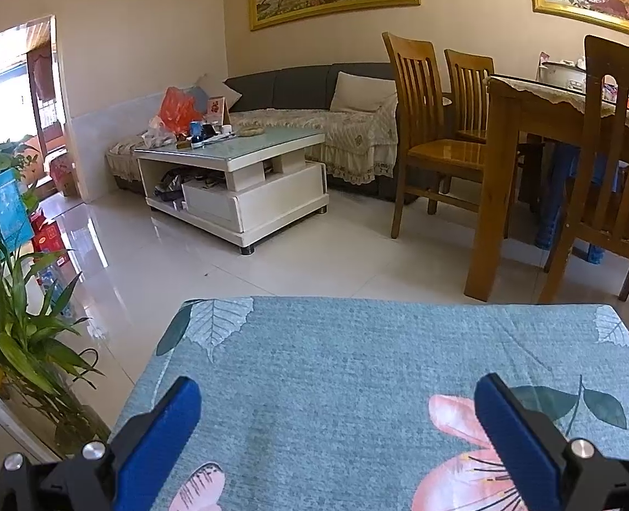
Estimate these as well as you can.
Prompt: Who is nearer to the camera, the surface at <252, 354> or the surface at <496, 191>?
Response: surface at <252, 354>

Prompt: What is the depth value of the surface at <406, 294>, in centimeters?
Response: 118.8

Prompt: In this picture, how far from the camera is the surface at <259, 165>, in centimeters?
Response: 151.2

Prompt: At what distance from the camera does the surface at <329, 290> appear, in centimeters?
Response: 125.2

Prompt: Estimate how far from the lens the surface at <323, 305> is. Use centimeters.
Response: 42.0

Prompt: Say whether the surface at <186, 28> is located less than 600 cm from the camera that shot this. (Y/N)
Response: Y

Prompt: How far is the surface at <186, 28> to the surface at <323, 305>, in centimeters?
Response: 381.3

